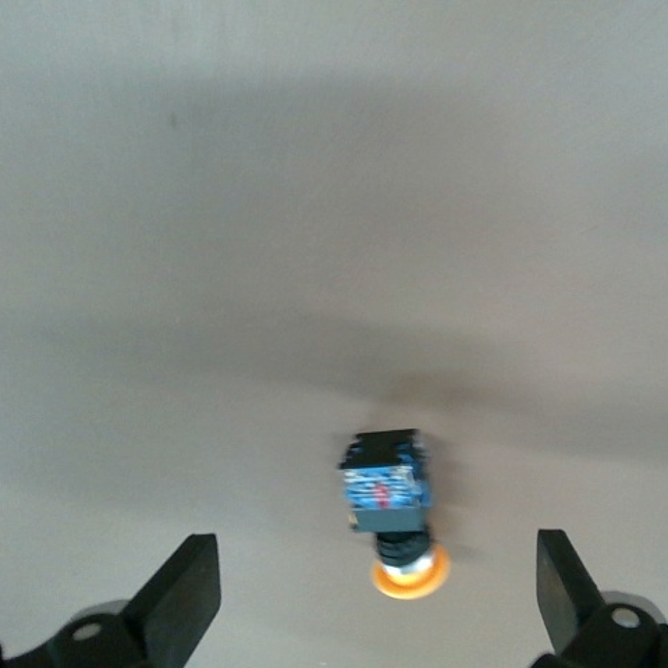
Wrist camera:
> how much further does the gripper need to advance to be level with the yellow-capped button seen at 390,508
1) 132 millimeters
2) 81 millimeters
2
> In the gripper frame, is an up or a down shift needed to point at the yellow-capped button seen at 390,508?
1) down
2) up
1
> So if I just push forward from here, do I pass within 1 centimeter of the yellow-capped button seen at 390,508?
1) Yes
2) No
2
